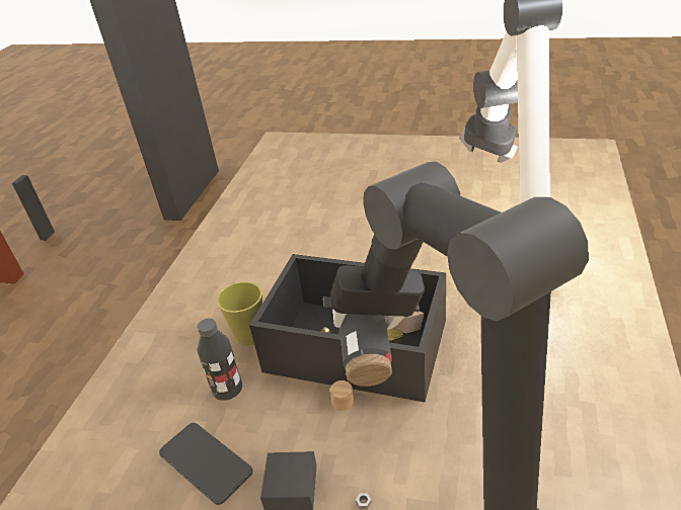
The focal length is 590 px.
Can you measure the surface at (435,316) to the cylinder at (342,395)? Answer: About 8.0 in.
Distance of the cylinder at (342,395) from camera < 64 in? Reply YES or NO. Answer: YES.
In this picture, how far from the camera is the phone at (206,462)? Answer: About 36.7 in.
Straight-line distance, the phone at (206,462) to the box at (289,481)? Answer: About 6.1 in.
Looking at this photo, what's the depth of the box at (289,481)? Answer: About 33.8 in.
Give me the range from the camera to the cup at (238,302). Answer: About 45.3 in.
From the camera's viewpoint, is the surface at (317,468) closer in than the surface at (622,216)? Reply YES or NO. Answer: YES.
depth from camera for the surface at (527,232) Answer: About 16.3 in.
